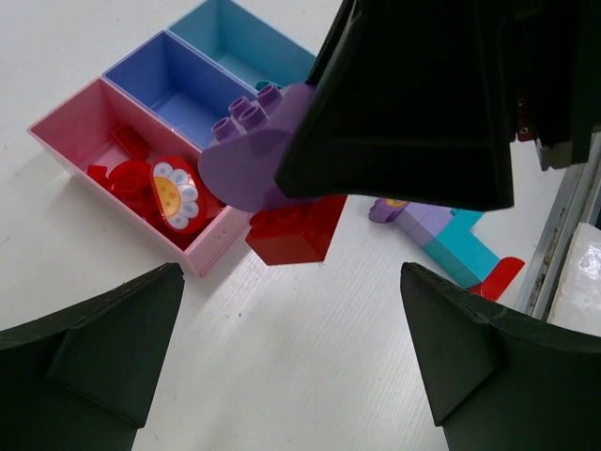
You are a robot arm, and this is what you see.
Q1. how wide is the red lego brick near column 295, row 234, more than 1 cm?
A: Yes
B: No
A1. A

Q2. how far is it the pink container near column 76, row 132 to the red lego brick near column 295, row 234
A: 51.3 cm
B: 27.5 cm
C: 14.7 cm
D: 95.6 cm
A2. B

Q3. checking depth order, the red lego brick near column 295, row 234 or the pink container nearer the camera?
A: the red lego brick
B: the pink container
A3. A

Q4. The red lego brick near column 295, row 234 — how long is it?
A: 3.8 cm
B: 14.8 cm
C: 7.5 cm
D: 29.4 cm
A4. A

